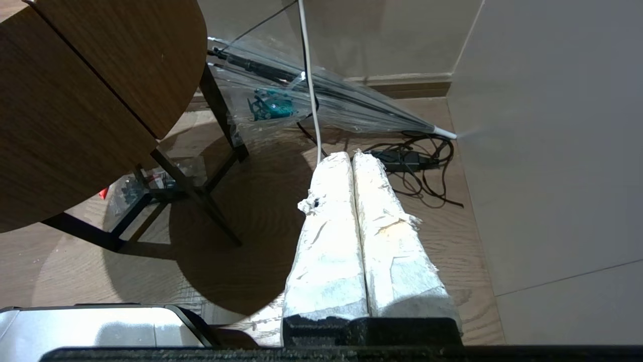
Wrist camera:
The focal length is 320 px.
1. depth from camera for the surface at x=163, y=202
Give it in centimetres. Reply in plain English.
The surface at x=163, y=202 appears at a camera distance of 76.6 cm.
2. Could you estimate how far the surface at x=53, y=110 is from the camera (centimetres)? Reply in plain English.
Along the camera's viewing axis, the surface at x=53, y=110 is 22.8 cm out.
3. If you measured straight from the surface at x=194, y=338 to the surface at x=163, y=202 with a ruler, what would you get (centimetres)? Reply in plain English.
A string stretched from the surface at x=194, y=338 to the surface at x=163, y=202 would measure 43.8 cm.
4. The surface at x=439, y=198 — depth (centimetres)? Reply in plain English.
From the viewpoint of this photo, the surface at x=439, y=198 is 72.6 cm away.
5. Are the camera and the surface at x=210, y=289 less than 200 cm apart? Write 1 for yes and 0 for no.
1
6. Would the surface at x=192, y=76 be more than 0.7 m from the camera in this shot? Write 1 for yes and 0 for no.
0
